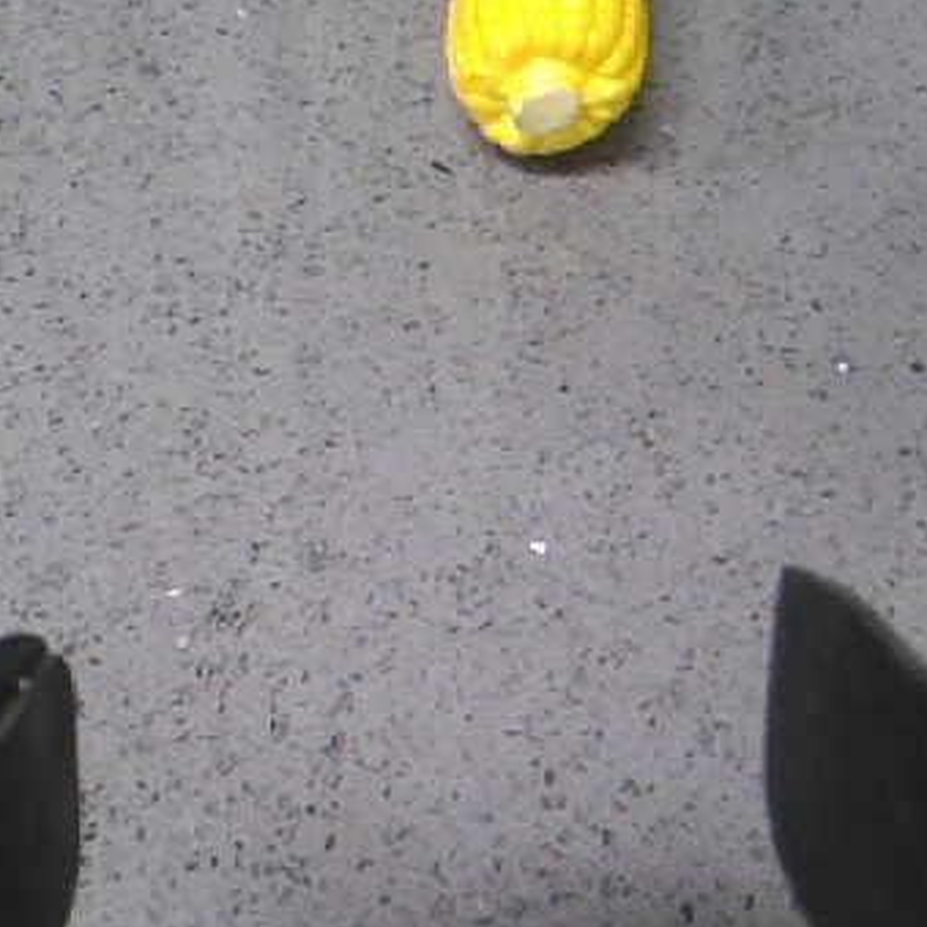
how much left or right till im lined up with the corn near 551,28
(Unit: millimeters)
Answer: 30 mm right.
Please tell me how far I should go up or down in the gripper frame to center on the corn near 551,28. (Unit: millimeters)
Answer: 31 mm up.
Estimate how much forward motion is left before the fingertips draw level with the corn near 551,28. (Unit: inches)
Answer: 8.8 in.
